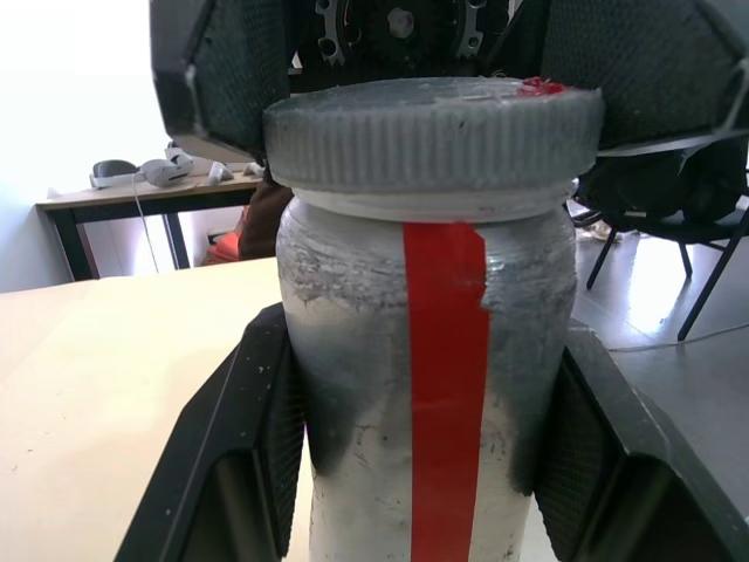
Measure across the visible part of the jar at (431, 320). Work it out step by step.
Actual size ≈ 4.1 cm
Edge pixels: (287, 320), (567, 320)
Apparent size = 567 − 287 = 280 px
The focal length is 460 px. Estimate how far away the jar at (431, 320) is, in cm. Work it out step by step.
Distance from the camera = focal length × actual size ÷ apparent size = 460 × 4.1 ÷ 280 = 6.7 cm
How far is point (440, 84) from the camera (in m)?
0.067
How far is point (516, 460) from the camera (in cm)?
7.2
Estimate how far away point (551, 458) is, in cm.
7.3
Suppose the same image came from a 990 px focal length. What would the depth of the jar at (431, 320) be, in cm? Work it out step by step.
Distance from the camera = focal length × actual size ÷ apparent size = 990 × 4.1 ÷ 280 = 14.5 cm
